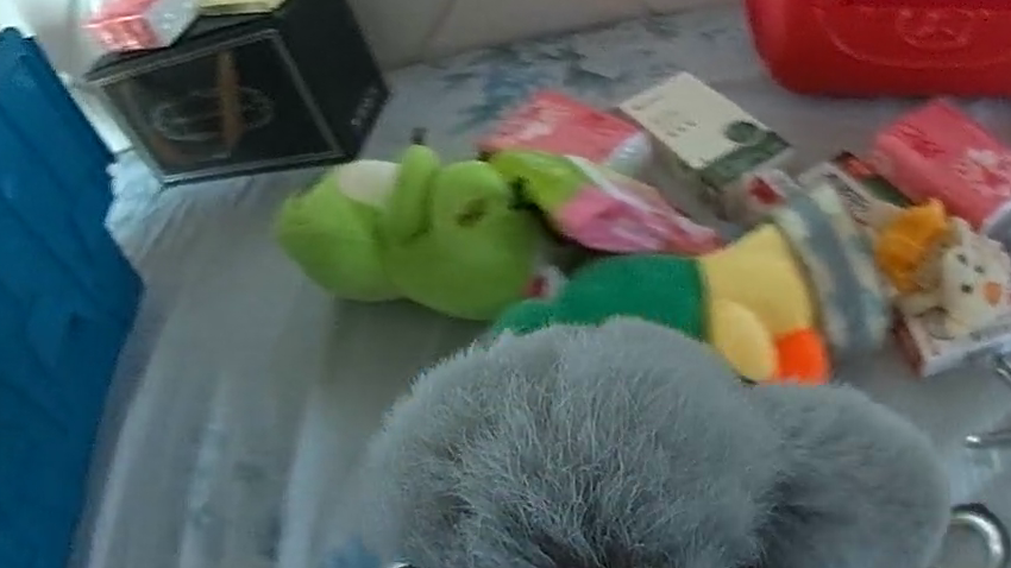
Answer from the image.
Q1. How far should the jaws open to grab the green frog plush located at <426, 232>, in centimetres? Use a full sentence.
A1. In reality, the green frog plush located at <426, 232> is 10.0cm wide.

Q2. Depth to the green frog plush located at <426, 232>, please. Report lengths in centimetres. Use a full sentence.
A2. The green frog plush located at <426, 232> has a depth from the camera of 45.2cm.

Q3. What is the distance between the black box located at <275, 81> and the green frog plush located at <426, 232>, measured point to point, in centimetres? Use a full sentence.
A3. The straight-line distance between the black box located at <275, 81> and the green frog plush located at <426, 232> is 26.3cm.

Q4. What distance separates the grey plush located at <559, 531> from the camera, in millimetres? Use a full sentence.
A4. The grey plush located at <559, 531> appears at a camera distance of 91mm.

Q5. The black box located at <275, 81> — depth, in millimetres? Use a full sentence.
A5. The black box located at <275, 81> appears at a camera distance of 580mm.

